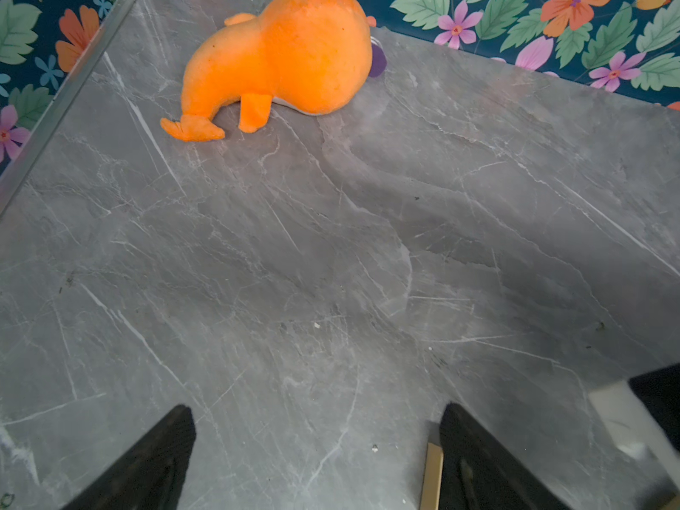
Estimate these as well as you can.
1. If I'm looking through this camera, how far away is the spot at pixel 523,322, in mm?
296 mm
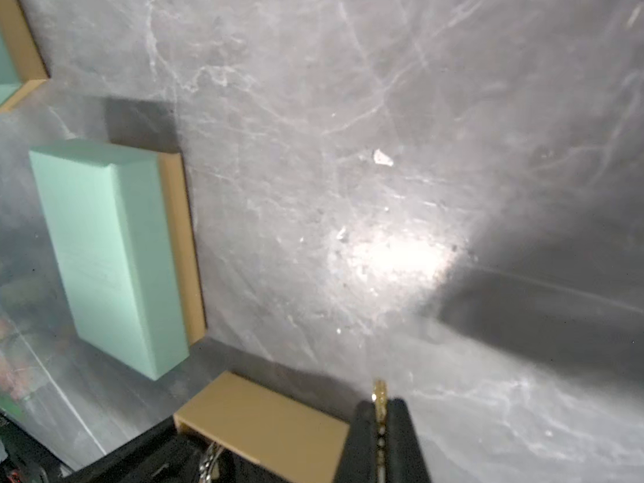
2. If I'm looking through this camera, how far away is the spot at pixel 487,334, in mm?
107 mm
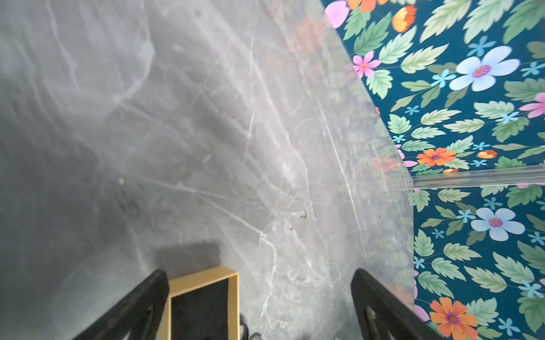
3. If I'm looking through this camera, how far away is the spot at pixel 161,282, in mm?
83 mm
